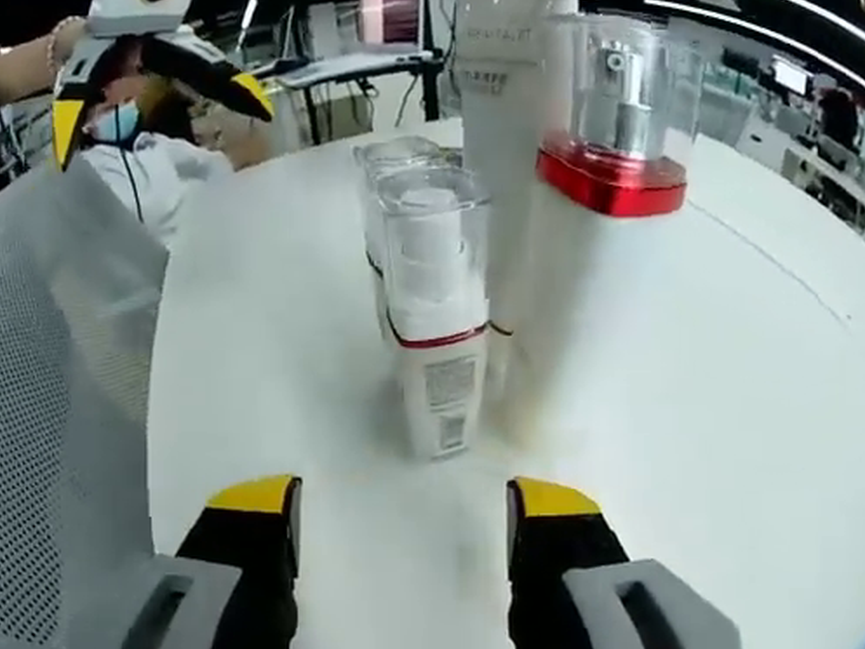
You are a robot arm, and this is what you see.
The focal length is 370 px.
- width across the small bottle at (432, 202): 1 inch
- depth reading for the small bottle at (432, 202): 3 inches
